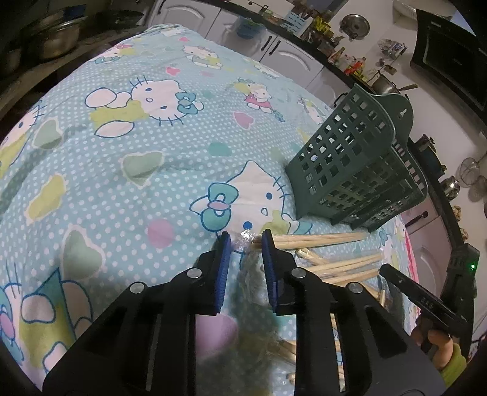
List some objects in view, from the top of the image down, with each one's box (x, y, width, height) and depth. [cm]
- metal pot: [372, 72, 46, 23]; 79.7 cm
- green plastic basket: [286, 85, 140, 142]; 13.2 cm

